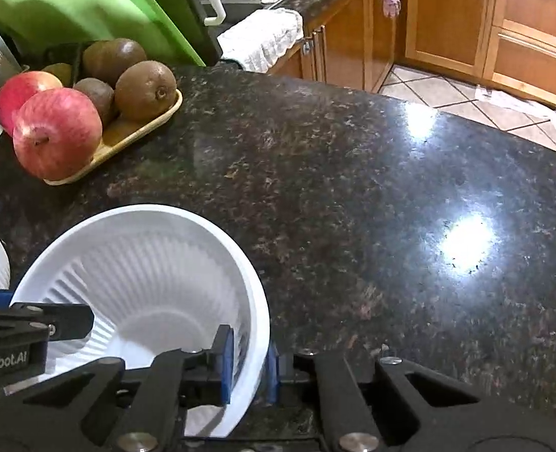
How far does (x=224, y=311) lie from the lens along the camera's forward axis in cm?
16.2

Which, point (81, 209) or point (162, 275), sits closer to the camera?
point (162, 275)

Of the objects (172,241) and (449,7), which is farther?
(449,7)

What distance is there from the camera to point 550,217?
0.214 meters

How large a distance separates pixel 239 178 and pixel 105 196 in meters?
0.109

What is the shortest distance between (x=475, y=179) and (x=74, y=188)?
1.028ft

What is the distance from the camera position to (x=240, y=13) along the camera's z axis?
0.851 meters

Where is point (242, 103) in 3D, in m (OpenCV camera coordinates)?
(-0.031, -0.108, 0.323)

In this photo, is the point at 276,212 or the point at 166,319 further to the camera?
the point at 276,212

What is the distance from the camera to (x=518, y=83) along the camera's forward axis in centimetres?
173.7

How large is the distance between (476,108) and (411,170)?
1.959 meters

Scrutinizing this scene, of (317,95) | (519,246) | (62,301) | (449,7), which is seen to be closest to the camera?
(62,301)

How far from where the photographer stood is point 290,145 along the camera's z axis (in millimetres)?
280

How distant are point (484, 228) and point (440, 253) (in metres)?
0.039

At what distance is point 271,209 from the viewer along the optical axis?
0.244 metres

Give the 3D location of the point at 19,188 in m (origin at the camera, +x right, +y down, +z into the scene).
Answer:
(-0.247, -0.039, 0.302)

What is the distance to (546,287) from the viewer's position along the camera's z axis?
0.185 meters

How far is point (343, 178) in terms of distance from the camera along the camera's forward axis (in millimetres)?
254

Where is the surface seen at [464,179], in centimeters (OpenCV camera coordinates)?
(13.0, -3.3, 24.2)

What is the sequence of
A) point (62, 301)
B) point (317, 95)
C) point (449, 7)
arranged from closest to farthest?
1. point (62, 301)
2. point (317, 95)
3. point (449, 7)

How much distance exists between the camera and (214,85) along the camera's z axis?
349mm

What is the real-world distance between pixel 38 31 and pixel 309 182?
52.2 centimetres

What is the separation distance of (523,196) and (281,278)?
0.181 meters
